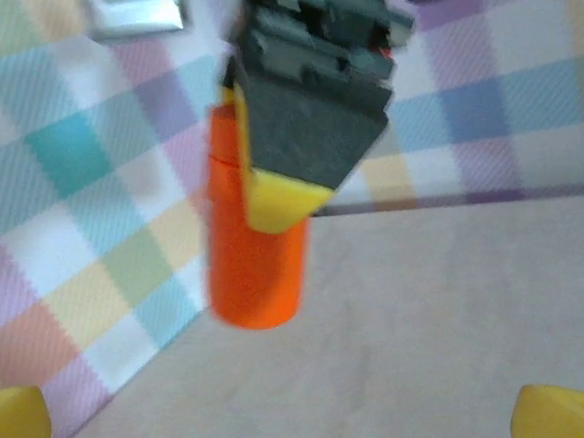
> Let me know whether the spot at pixel [106, 385] is farther from the camera than 400 mm. Yes or no?
Yes.
> Point to an orange bottle, then give the depth in mm. Write "NOT_FOUND" for anything that's not in the picture.
[253, 259], 213 mm
> If I'm looking through this camera, how far away is the spot at pixel [307, 203], in mm?
About 190 mm.
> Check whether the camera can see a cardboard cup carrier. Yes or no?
No.
